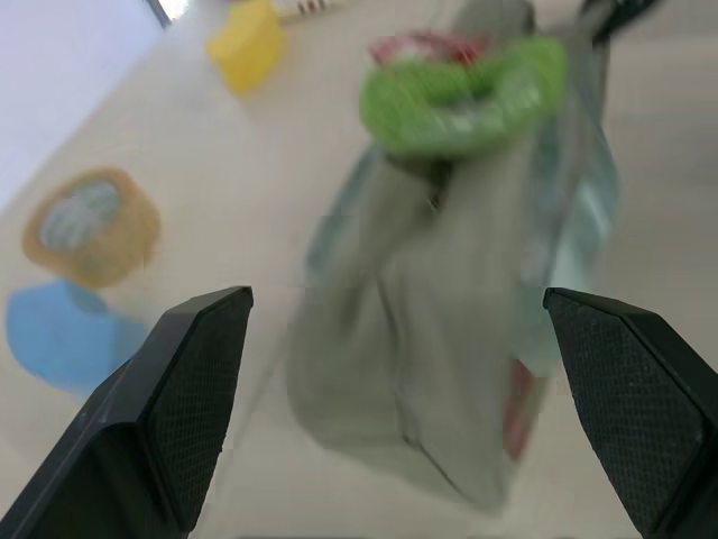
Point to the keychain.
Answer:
[467, 96]

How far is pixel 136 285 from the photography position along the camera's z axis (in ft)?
1.256

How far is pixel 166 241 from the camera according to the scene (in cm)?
40.2

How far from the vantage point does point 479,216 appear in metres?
0.144

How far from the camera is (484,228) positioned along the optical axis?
141 mm

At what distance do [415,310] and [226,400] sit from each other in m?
0.072

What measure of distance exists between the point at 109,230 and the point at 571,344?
0.377 m

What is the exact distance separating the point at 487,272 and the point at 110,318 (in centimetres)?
28.2

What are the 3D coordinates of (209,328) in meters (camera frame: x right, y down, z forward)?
(-0.026, 0.010, 0.077)

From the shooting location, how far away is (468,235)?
0.142 meters

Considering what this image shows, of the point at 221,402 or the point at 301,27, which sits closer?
the point at 221,402

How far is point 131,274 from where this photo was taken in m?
0.390

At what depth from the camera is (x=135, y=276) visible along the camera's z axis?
0.388 meters

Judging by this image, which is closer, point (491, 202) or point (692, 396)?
point (692, 396)

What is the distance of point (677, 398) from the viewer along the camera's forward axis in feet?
0.203

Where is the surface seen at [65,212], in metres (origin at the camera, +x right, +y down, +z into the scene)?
(-0.260, -0.053, 0.389)

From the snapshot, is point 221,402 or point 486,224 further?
point 486,224

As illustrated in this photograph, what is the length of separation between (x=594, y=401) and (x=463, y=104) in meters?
0.109
